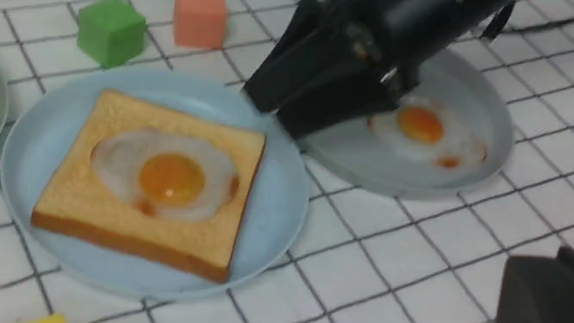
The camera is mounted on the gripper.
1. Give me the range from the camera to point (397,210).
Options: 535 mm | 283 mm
535 mm
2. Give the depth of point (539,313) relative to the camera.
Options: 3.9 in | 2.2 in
3.9 in
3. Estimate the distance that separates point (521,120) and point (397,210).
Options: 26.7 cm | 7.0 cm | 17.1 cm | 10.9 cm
17.1 cm
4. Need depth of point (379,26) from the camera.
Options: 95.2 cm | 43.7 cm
43.7 cm
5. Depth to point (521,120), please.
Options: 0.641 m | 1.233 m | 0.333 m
0.641 m
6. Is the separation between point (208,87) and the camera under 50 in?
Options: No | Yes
Yes
